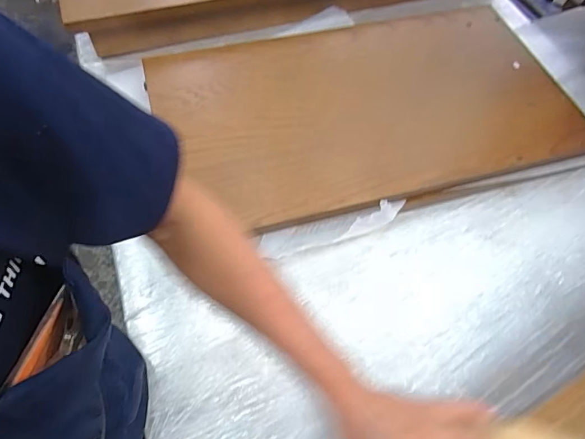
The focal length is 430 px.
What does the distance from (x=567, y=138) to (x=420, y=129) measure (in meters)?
0.263

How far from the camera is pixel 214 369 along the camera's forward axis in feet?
1.867

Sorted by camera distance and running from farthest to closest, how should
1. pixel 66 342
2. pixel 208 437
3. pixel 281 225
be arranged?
pixel 281 225, pixel 208 437, pixel 66 342

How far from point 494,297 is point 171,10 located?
28.99 inches

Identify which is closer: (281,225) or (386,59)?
(281,225)

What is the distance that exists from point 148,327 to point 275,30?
65.1 cm

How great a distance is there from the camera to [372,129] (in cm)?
72.5

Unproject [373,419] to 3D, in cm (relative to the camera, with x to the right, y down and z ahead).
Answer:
(6.5, 15.9, 34.8)

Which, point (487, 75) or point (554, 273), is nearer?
point (554, 273)

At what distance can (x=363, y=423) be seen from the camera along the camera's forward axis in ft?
1.145

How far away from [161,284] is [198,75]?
38.5 cm

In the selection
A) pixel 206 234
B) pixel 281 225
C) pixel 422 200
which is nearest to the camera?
pixel 206 234

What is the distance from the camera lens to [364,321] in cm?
61.4

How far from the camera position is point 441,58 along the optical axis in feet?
2.711

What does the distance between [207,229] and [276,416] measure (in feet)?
0.996

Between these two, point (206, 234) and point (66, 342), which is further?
point (206, 234)

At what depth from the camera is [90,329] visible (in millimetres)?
262

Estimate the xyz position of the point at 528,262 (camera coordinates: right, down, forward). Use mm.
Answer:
(367, 66, 677)

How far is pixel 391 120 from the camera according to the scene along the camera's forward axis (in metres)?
0.736

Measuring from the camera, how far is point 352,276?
645mm

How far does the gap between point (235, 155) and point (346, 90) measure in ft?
0.812

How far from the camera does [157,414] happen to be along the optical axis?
0.539 meters

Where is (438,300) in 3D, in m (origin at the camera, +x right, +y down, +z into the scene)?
(0.213, 0.117, 0.632)
